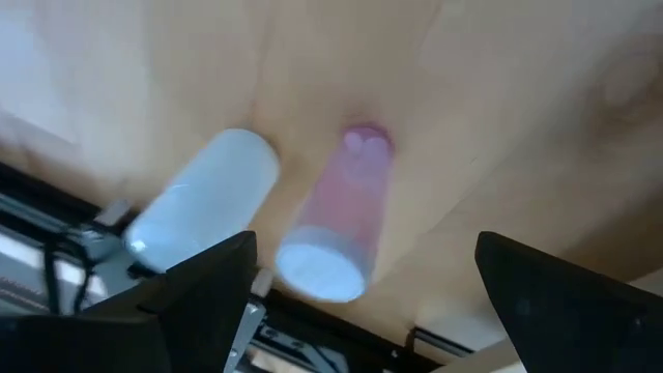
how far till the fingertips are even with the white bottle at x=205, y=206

Something like 1.2 cm.

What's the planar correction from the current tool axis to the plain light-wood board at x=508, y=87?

Move the gripper 4.4 cm right and 5.0 cm up.

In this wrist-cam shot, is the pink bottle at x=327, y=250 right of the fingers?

no

